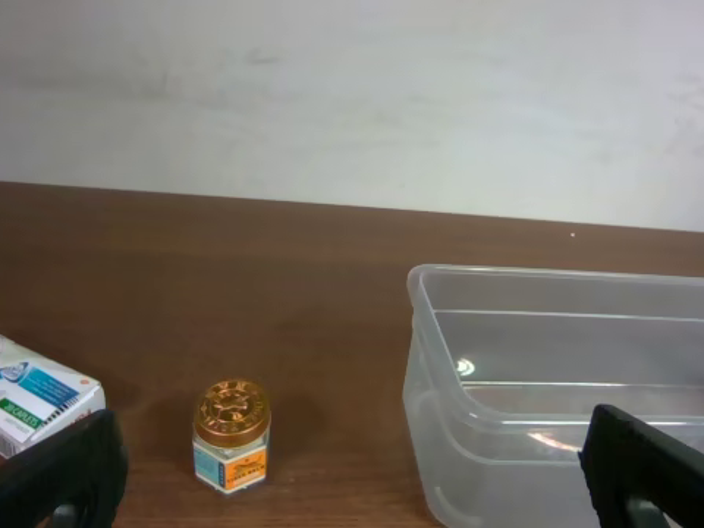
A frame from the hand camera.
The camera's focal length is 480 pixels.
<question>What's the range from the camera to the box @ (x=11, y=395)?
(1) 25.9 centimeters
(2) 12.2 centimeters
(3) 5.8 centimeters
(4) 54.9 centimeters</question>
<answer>1</answer>
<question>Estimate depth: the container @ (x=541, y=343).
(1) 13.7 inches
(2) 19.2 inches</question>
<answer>1</answer>
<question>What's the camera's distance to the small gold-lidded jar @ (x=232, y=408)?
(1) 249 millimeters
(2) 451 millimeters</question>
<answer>1</answer>
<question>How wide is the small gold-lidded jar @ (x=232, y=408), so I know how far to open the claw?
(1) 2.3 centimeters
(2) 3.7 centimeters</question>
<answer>2</answer>
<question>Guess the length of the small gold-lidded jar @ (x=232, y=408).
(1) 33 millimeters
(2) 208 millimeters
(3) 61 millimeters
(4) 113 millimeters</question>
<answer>3</answer>
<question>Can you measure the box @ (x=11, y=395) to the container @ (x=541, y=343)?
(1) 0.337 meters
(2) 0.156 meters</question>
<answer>1</answer>
